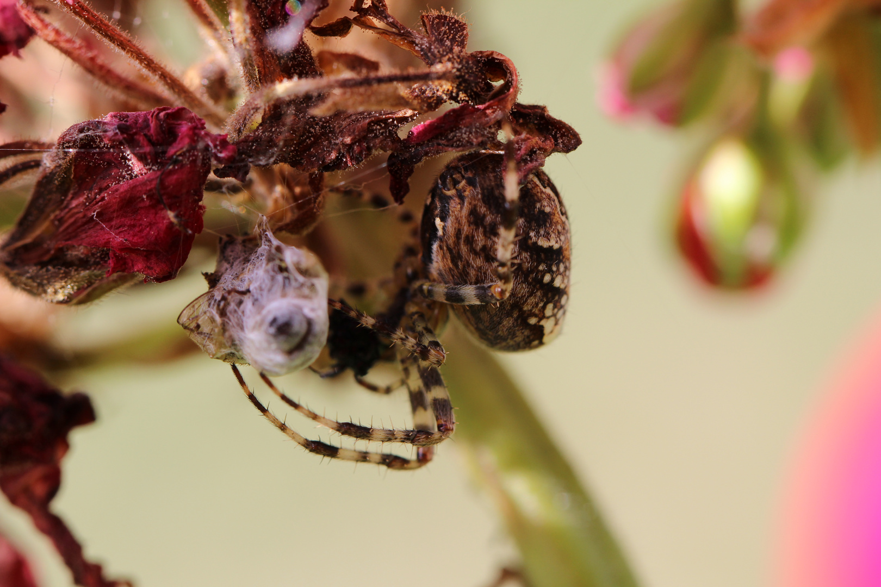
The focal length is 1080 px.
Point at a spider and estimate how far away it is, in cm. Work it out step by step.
Pixel: (465, 275)
Endpoints: (322, 455), (550, 180)
Size in pixels = √((550 - 322)² + (455 - 180)²) = 357 px
Real size ≈ 1.9 cm
Distance = focal length · real size / size in pixels = 1080 · 1.9 / 357 = 5.7 cm
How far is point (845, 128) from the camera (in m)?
0.07
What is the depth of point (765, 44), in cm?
6.6
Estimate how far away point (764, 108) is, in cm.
6.9
